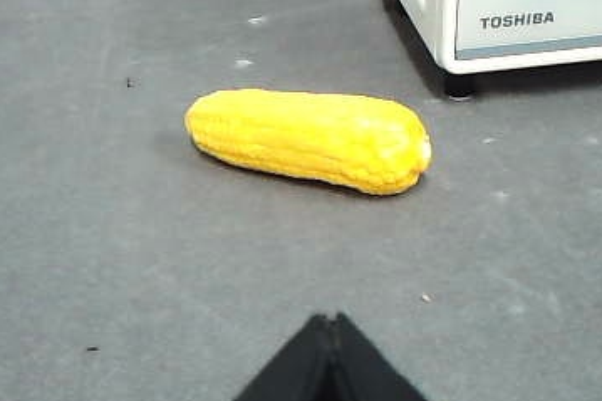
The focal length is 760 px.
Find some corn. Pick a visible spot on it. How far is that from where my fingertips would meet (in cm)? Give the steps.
Where the fingertips would meet: pixel (333, 368), depth ≈ 12.3 cm
Corn: pixel (366, 143), depth ≈ 35.1 cm
Ahead = object depth - fingertip depth = 35.1 - 12.3 = 22.8 cm
Right of the fingertips ≈ 1.7 cm
Down from the fingertips ≈ -4.9 cm
Total distance = sqrt(ahead^2 + right^2 + down^2) = sqrt(22.8^2 + 1.7^2 + (-4.9)^2) = 23.4 cm
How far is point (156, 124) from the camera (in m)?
0.445
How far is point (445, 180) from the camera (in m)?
0.380
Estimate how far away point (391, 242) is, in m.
0.341
